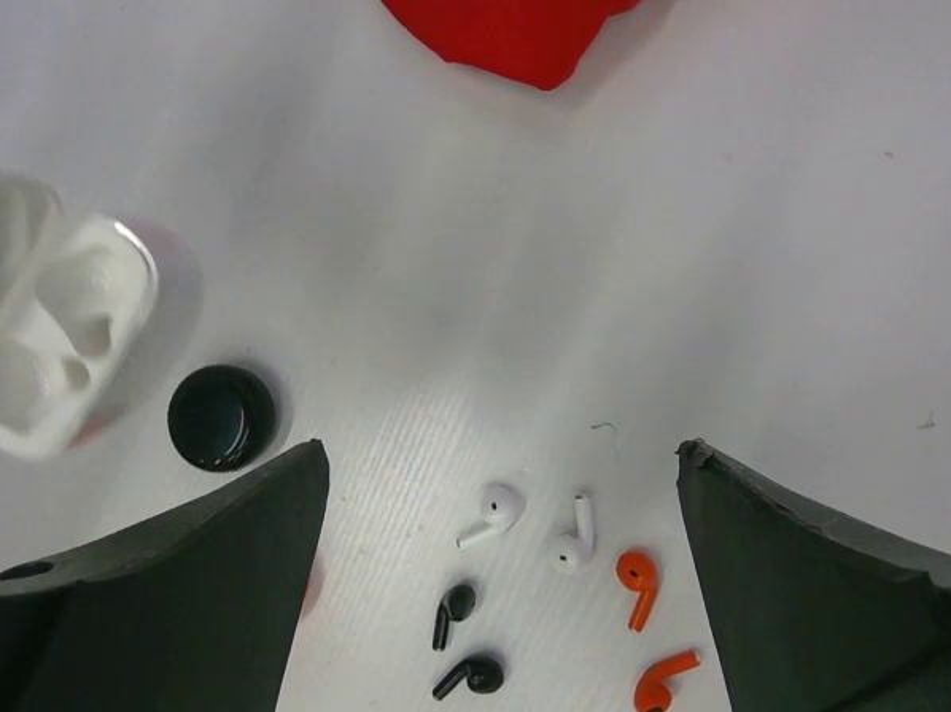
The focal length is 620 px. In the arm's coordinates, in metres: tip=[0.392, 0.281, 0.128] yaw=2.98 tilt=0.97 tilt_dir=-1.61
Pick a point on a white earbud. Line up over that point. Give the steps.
White earbud: at (570, 549)
Spot straight below the gripper: (551, 443)
Gap right in the picture ≈ 0.008 m
Gap up in the picture ≈ -0.043 m
Picture right, in the arm's axes = (cos(yaw), sin(yaw)) = (cos(2.98), sin(2.98)) = (-0.987, 0.161)
Picture up, in the arm's axes = (-sin(yaw), cos(yaw)) = (-0.161, -0.987)
Move = gap right × picture right + gap up × picture up = 0.008 × (-0.987, 0.161) + (-0.043) × (-0.161, -0.987) = (-0.001, 0.044) m
New position = tip + move = (0.392, 0.281) + (-0.001, 0.044) = (0.391, 0.325) m
Distance to move = √((-0.001)² + 0.044²) = 0.044 m
Lined up to begin with (within 0.02 m)? 0.044 ≥ 0.02, so no
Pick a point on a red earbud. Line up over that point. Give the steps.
Red earbud: at (652, 698)
Spot straight below the gripper: (551, 443)
Gap right in the picture ≈ 0.041 m
Gap up in the picture ≈ -0.100 m
Picture right, in the arm's axes = (cos(yaw), sin(yaw)) = (cos(2.98), sin(2.98)) = (-0.987, 0.161)
Picture up, in the arm's axes = (-sin(yaw), cos(yaw)) = (-0.161, -0.987)
Move = gap right × picture right + gap up × picture up = 0.041 × (-0.987, 0.161) + (-0.100) × (-0.161, -0.987) = (-0.024, 0.105) m
New position = tip + move = (0.392, 0.281) + (-0.024, 0.105) = (0.368, 0.386) m
Distance to move = √((-0.024)² + 0.105²) = 0.108 m
Lined up to begin with (within 0.02 m)? 0.108 ≥ 0.02, so no
